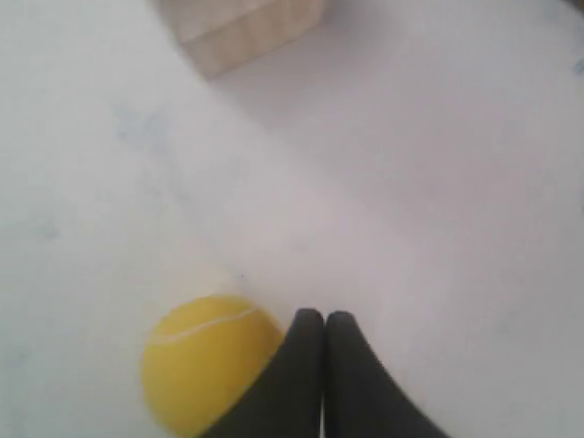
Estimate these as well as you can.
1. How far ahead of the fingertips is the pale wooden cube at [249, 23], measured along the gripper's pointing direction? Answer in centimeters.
about 8.8 centimeters
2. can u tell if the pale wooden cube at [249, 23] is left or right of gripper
left
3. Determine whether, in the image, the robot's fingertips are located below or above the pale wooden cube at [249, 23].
below
